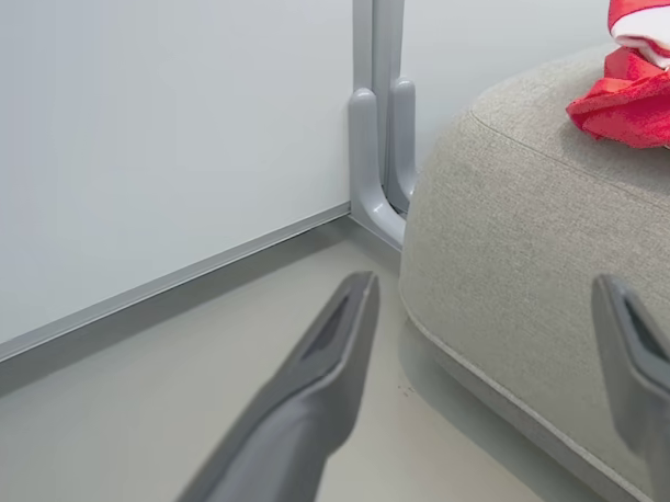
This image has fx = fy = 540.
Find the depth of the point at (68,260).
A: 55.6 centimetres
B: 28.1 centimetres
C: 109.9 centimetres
A
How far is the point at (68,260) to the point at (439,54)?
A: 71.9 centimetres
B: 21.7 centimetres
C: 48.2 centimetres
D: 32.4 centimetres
C
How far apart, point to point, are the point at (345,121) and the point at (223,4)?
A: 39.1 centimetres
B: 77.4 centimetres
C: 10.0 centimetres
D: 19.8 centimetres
D
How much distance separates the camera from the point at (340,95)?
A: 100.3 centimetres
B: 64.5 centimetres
B
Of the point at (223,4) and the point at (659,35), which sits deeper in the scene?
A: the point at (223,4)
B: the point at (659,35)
A
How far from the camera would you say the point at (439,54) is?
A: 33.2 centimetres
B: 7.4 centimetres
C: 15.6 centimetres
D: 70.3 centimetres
D
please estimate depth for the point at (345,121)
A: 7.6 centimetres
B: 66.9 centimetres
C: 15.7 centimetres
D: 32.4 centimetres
B
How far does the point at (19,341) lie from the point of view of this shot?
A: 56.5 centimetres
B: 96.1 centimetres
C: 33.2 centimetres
A
